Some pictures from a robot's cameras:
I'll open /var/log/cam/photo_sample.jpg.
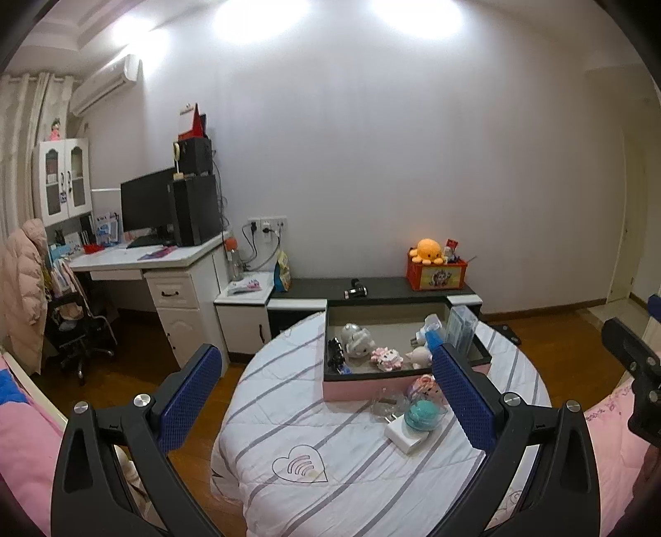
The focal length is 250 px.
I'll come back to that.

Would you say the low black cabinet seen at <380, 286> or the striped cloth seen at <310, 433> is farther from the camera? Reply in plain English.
That's the low black cabinet.

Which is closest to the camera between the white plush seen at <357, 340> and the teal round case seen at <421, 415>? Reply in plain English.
Going with the teal round case.

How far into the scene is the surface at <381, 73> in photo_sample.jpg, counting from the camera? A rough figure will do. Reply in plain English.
Roughly 1111 millimetres.

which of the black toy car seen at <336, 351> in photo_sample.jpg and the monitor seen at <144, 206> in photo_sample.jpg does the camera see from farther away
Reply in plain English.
The monitor is farther.

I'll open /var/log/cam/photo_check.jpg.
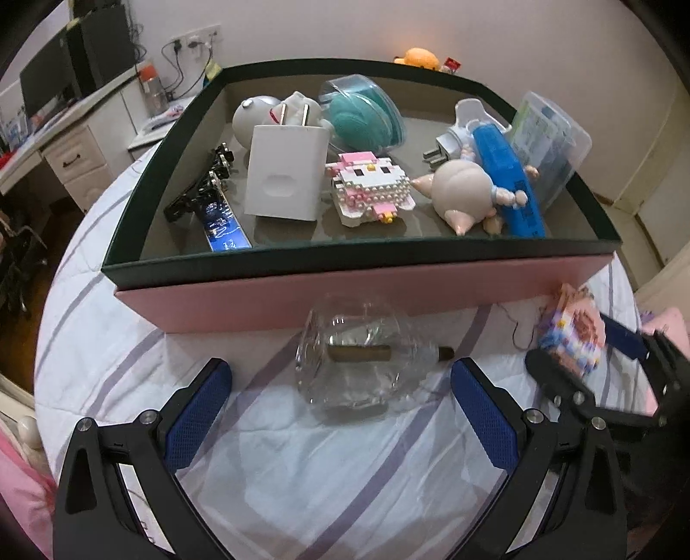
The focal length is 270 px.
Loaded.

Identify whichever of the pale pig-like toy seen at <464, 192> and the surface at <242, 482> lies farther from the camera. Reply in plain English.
Probably the pale pig-like toy seen at <464, 192>.

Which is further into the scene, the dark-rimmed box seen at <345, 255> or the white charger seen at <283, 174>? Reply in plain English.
The white charger is deeper.

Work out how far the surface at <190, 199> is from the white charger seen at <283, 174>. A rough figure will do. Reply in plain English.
The distance is about 51 millimetres.

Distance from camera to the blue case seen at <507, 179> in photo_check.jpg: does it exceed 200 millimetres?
no

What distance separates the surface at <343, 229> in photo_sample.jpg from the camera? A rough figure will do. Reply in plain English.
I'd estimate 1473 millimetres.

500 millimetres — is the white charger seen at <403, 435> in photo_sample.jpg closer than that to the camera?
yes

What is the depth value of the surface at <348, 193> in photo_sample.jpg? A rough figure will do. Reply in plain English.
The surface at <348, 193> in photo_sample.jpg sits about 1394 millimetres away.

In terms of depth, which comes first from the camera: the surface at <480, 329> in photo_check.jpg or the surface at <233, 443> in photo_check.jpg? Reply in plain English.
The surface at <233, 443> in photo_check.jpg, it seems.

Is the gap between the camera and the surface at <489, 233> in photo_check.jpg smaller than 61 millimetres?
no

